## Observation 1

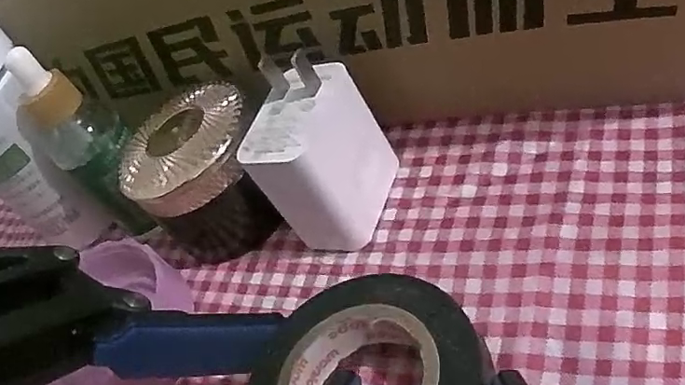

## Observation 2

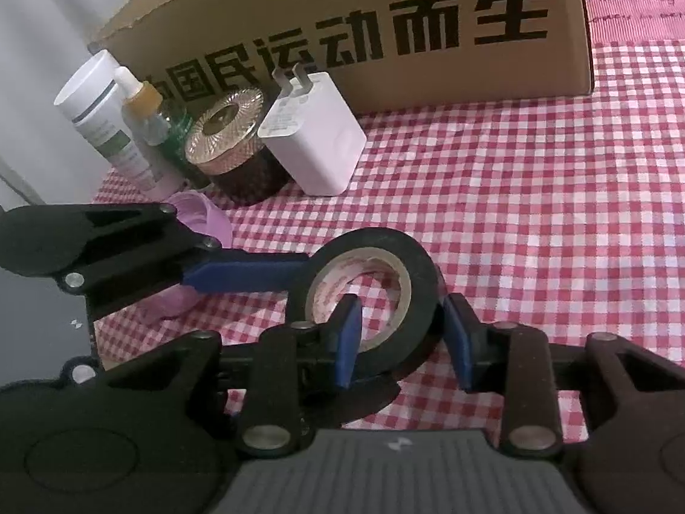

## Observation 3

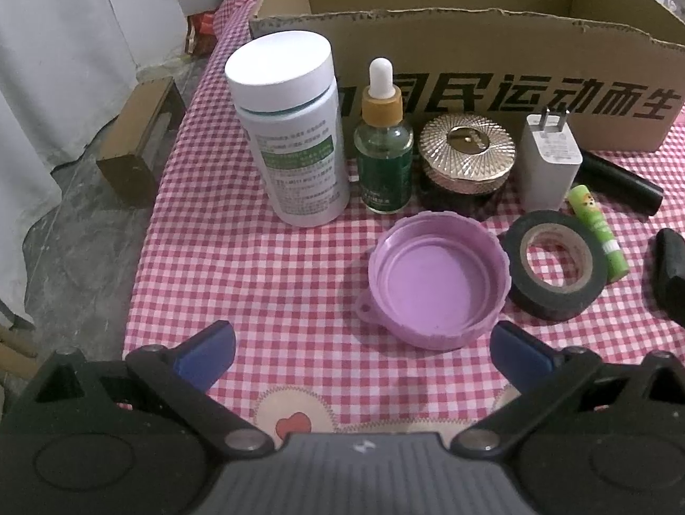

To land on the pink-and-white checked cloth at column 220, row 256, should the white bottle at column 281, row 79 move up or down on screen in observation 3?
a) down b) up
a) down
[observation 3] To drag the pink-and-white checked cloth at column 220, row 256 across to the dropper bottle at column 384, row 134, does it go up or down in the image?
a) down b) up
b) up
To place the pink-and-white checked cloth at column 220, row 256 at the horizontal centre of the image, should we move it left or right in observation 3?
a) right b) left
a) right
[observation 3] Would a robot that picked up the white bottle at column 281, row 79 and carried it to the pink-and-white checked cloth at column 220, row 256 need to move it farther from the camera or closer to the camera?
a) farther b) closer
a) farther
